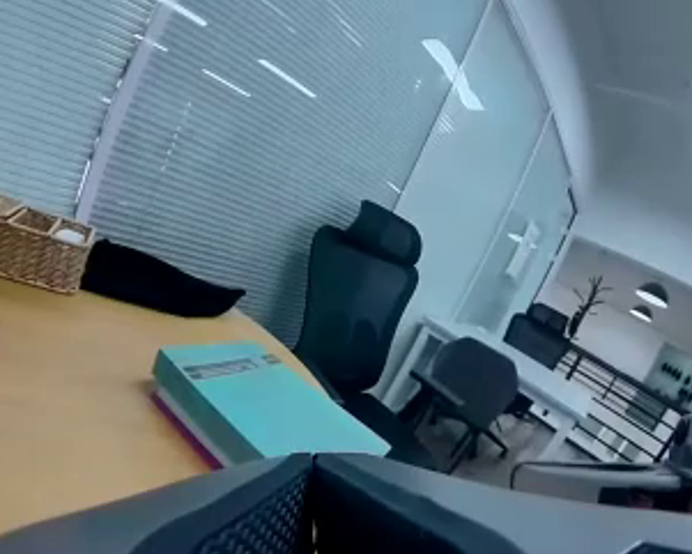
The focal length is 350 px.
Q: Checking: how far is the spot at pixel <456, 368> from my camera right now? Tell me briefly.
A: 165.4 centimetres from the camera.
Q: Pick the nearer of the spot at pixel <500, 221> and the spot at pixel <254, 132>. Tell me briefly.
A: The spot at pixel <254, 132> is closest.
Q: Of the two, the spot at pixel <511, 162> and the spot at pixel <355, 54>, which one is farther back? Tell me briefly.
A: The spot at pixel <511, 162>, it's more distant.
